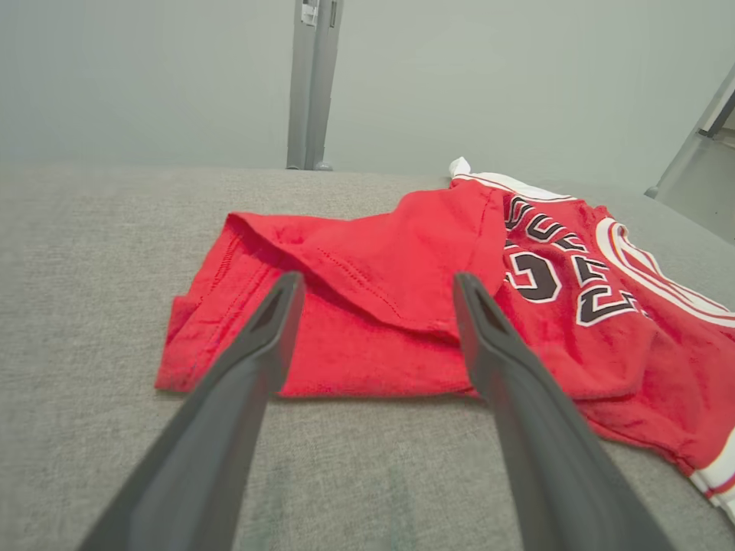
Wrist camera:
**Question:** Depth reading at the spot at pixel (550,513)?
**Answer:** 0.055 m.

**Question:** Now determine: the spot at pixel (393,190) or the spot at pixel (243,239), which is farther from the camera?
**Answer:** The spot at pixel (393,190).

**Question:** What's the z-distance of the spot at pixel (260,182) from the camera?
**Answer:** 0.348 m.

